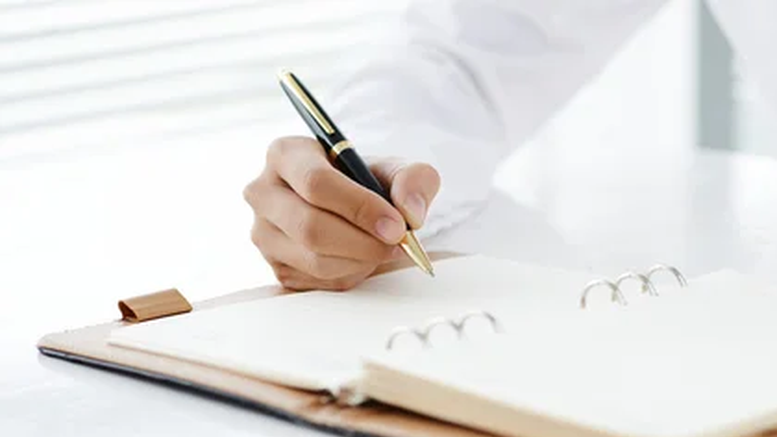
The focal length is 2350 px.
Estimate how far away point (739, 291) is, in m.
0.958
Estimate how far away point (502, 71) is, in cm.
142.0
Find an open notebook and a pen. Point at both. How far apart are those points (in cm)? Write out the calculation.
Open notebook: pixel (561, 352), depth ≈ 85.9 cm
Pen: pixel (345, 156), depth ≈ 108.7 cm
Difference in the image plane ≈ 13.6 cm
Depth difference = 108.7 - 85.9 = 22.8 cm
Total distance = √(difference in the image plane² + depth difference²) = √(13.6² + 22.8²) = 26.5 cm
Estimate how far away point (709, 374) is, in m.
0.835
